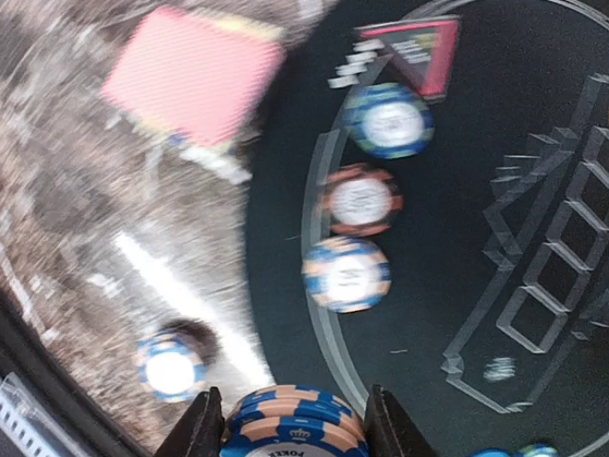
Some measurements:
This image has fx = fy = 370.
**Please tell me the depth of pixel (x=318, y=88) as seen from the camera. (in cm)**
22.8 cm

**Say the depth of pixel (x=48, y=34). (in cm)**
23.6 cm

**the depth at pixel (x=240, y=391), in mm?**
234 mm

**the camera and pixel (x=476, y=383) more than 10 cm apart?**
yes

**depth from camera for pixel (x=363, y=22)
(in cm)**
22.6 cm

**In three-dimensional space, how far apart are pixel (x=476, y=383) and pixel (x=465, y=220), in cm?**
11.4 cm

